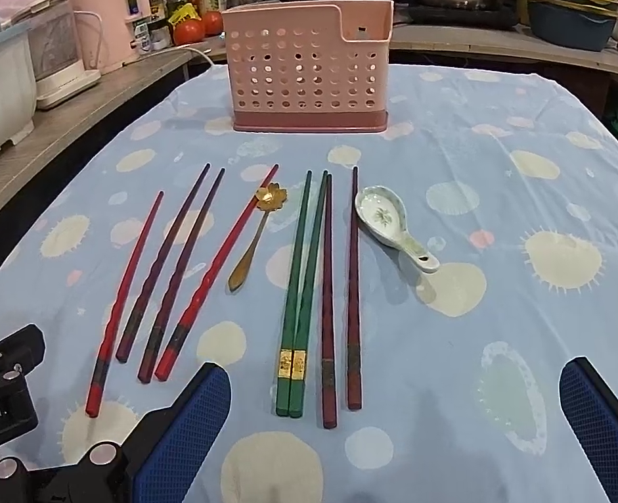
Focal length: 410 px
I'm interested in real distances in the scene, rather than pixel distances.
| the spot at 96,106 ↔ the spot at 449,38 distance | 27 in |
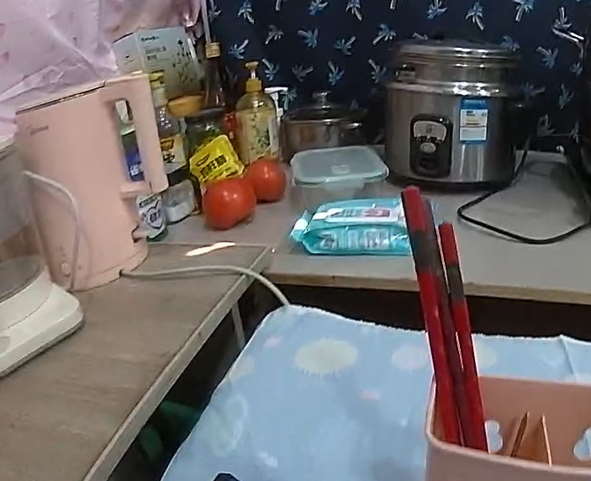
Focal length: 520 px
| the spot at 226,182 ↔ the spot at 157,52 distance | 18 in |
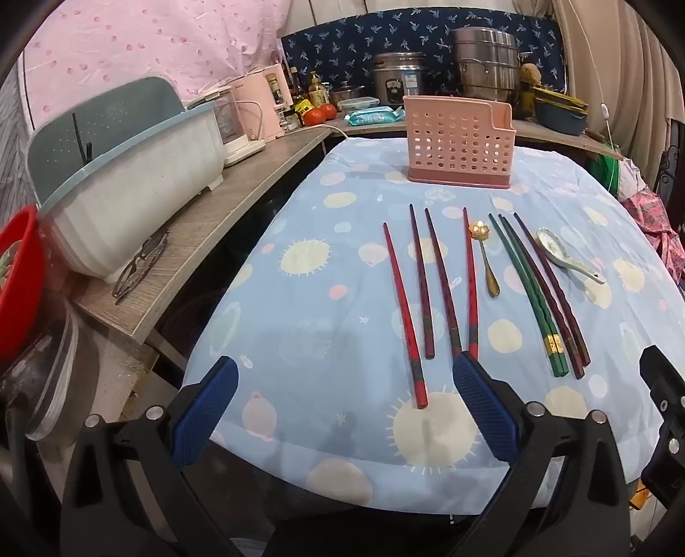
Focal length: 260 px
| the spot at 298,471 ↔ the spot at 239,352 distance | 5 in |
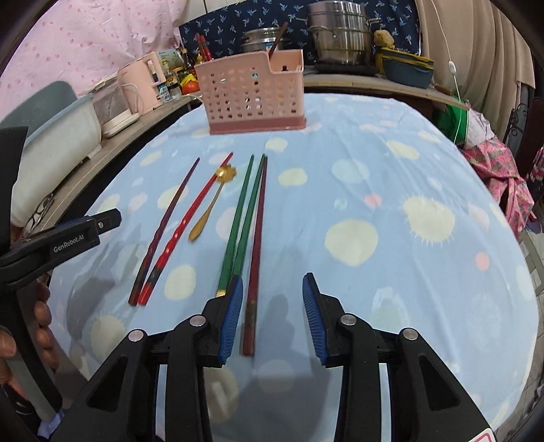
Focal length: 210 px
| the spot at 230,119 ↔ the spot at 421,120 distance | 17 in |
